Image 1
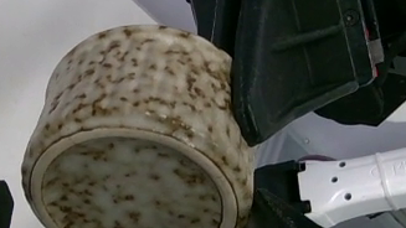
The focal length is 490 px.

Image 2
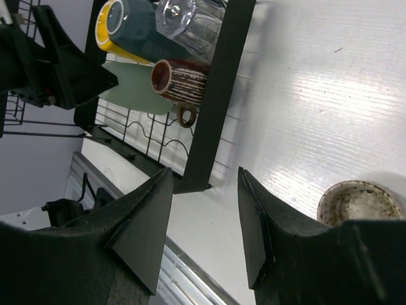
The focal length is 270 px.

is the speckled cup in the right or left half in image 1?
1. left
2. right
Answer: 1.
